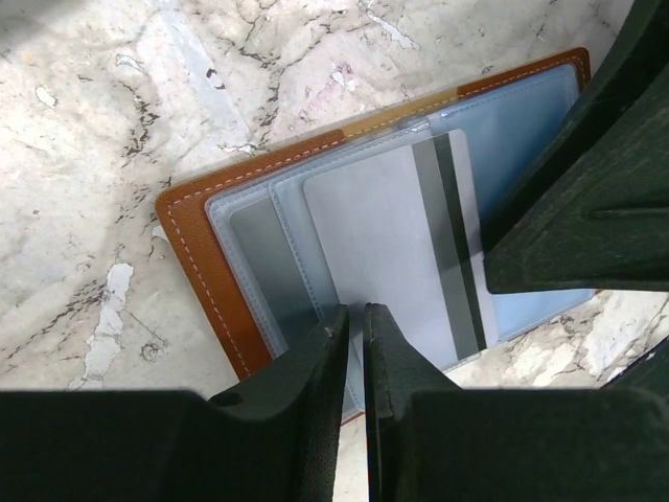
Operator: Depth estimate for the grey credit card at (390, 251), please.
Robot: I'd estimate 5.8 inches.
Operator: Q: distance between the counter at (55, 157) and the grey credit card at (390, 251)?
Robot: My estimate is 3.8 inches.
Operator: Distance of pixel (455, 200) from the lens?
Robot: 5.9 inches or so.
